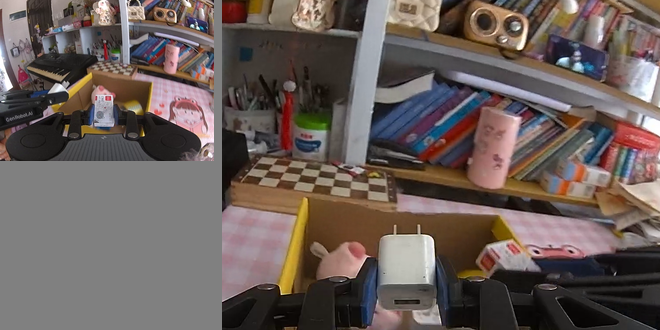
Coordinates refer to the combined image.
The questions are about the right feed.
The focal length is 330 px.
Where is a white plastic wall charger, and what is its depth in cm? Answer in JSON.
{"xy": [407, 269], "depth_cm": 12.3}
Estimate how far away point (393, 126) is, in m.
0.709
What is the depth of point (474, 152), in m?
0.689
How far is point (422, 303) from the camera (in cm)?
12.4
